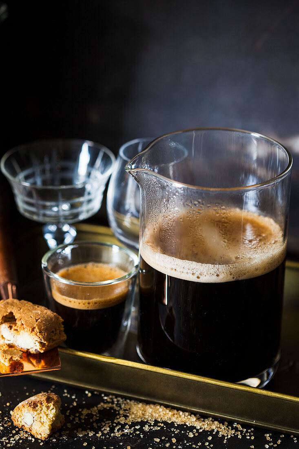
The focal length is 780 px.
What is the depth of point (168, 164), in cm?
47.0
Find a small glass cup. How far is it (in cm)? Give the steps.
Position in the image: (91, 294)
Edge pixels: (79, 241), (106, 354)
Span in pixels = √((106 − 79)² + (354 − 241)²) = 116 px
Actual span ≈ 7.2 cm
Distance from the camera = focal length × actual span ÷ span in pixels = 780 × 7.2 ÷ 116 = 48.4 cm
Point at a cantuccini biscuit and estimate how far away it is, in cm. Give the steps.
Position in the image: (39, 414)
Edge pixels: (12, 420), (59, 411)
Span in pixels = √((59 − 12)² + (420 − 411)²) = 48 px
Actual span ≈ 2.7 cm
Distance from the camera = focal length × actual span ÷ span in pixels = 780 × 2.7 ÷ 48 = 43.9 cm
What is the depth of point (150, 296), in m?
0.449
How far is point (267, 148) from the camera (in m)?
0.456
